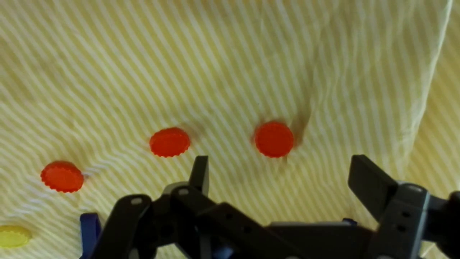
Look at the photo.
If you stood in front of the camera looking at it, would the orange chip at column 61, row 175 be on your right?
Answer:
Yes
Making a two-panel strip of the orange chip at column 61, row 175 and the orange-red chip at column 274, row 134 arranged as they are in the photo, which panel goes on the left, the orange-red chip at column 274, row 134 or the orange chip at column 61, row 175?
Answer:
The orange chip
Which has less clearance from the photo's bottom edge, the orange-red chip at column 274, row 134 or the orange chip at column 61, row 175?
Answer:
The orange chip
